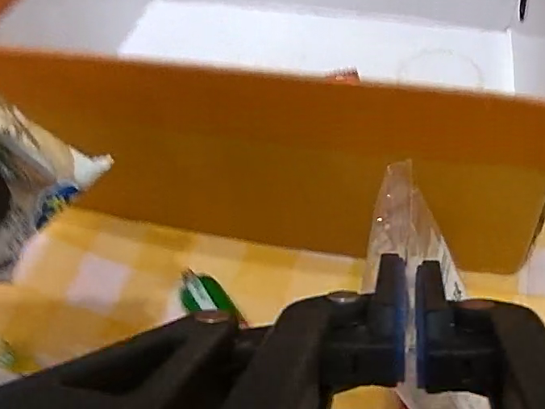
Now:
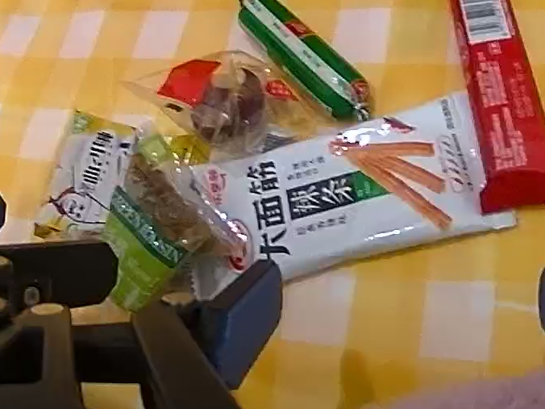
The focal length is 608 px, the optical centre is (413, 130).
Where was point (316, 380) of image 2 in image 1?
out of view
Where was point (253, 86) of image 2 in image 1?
hidden
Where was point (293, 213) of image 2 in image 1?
out of view
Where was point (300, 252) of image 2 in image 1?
out of view
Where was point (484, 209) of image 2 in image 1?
out of view
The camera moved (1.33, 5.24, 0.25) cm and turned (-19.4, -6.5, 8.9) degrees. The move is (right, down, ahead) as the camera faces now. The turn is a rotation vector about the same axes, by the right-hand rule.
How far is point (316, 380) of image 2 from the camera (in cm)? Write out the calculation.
Match in image 1: out of view, so can't triangulate
Depth by eye ≈ 21.9 cm
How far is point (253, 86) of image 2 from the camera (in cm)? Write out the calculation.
Match in image 1: hidden, so can't triangulate
Depth by eye ≈ 26.3 cm
